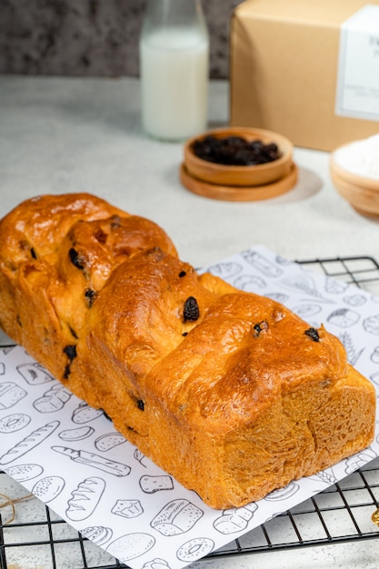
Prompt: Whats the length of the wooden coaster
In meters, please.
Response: 0.10 m

